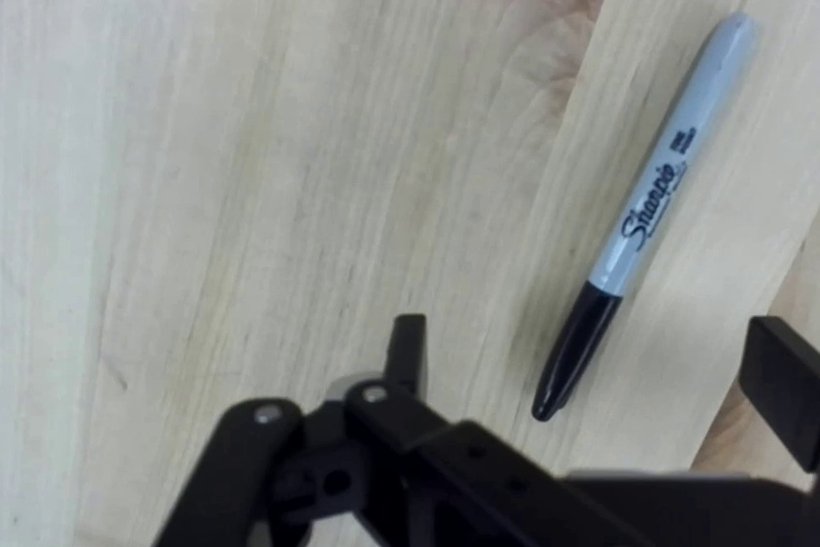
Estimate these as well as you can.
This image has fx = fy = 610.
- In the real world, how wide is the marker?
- Around 1.2 cm across.
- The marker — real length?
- 13.7 cm, roughly.
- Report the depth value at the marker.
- 18.2 cm from the camera.
